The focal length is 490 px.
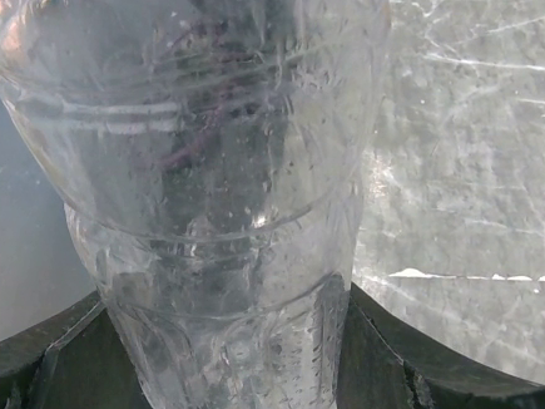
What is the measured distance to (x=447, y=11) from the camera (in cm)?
44.3

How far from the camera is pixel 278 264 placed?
9.8cm

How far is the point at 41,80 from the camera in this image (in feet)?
0.24

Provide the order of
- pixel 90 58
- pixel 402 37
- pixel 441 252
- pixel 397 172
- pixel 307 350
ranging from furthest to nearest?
pixel 402 37, pixel 397 172, pixel 441 252, pixel 307 350, pixel 90 58

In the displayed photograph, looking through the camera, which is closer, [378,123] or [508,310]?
[508,310]

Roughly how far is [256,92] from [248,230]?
26mm

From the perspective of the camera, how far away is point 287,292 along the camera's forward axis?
0.10 metres

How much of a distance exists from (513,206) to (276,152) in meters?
0.31

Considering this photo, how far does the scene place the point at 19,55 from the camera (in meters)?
0.07

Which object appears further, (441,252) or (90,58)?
(441,252)

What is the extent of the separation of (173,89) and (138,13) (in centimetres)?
1.1

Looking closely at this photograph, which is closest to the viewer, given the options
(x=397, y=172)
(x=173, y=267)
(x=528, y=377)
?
(x=173, y=267)

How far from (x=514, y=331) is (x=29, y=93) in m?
0.32

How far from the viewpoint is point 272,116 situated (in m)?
0.08

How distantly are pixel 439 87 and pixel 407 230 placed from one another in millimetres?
128

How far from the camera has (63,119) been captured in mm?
77

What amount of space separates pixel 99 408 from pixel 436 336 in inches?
10.68

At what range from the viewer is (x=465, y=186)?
366 millimetres

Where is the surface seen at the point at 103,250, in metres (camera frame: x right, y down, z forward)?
(-0.034, 0.009, 0.096)

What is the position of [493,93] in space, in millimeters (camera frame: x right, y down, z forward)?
(171, -86, 391)

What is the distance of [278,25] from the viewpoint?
0.07 metres

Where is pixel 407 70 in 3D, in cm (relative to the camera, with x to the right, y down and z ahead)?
(11.6, -11.4, 43.1)

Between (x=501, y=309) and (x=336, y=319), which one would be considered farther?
(x=501, y=309)
